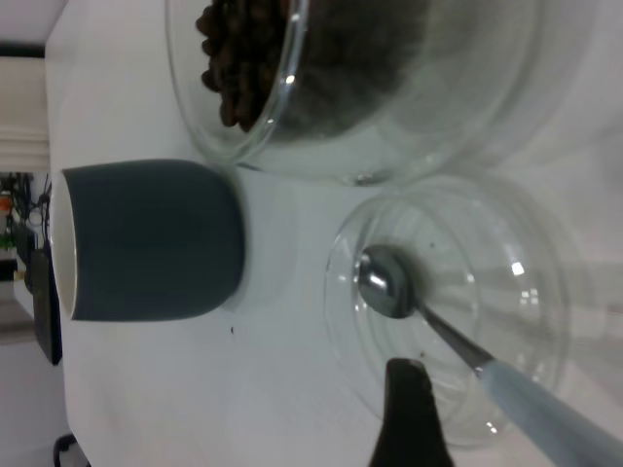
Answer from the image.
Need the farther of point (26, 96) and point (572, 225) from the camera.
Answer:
point (26, 96)
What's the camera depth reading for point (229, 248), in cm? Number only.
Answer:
32.3
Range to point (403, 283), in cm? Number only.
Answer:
20.9
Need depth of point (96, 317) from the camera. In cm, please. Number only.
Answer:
30.9
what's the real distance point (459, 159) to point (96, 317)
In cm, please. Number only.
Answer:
20.8
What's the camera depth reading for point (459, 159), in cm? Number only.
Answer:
19.2
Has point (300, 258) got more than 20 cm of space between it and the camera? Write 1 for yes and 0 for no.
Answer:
1
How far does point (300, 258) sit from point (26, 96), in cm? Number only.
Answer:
79.9
